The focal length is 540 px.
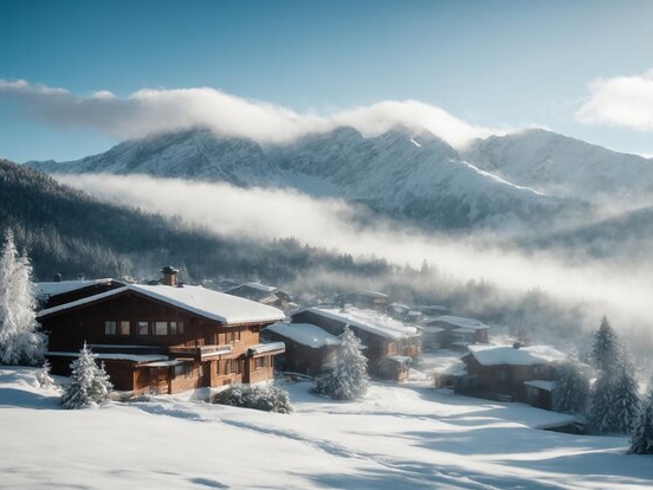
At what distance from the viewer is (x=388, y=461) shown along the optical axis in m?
19.6

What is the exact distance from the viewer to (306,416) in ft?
107

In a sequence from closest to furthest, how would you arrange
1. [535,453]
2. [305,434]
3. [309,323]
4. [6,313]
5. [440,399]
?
[305,434], [535,453], [6,313], [440,399], [309,323]

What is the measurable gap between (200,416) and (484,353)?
49950mm

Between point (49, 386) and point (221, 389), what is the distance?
12.4 metres

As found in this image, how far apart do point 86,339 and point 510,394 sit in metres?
48.5

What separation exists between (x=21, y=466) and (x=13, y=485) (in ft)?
5.97

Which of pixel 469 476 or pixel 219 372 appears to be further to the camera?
pixel 219 372

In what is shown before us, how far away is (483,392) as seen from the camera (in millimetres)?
65912

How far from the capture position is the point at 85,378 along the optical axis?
81.3ft

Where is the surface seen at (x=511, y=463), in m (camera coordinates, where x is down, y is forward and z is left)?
(9.39, 23.23, -7.96)

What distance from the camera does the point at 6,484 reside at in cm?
1137

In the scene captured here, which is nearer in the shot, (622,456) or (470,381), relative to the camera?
(622,456)

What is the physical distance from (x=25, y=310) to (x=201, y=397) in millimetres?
13324

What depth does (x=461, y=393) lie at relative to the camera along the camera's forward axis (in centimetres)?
6586

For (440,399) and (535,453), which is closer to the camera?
(535,453)

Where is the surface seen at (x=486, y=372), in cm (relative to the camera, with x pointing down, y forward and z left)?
(1559, 6616, -1964)

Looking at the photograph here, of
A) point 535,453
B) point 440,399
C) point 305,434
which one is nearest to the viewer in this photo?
point 305,434

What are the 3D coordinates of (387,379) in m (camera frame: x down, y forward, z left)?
(16.42, 66.09, -7.45)

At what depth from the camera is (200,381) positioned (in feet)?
125

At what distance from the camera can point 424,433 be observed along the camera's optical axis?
102 feet

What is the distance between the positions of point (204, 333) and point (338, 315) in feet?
114

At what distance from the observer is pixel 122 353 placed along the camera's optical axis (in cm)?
3565
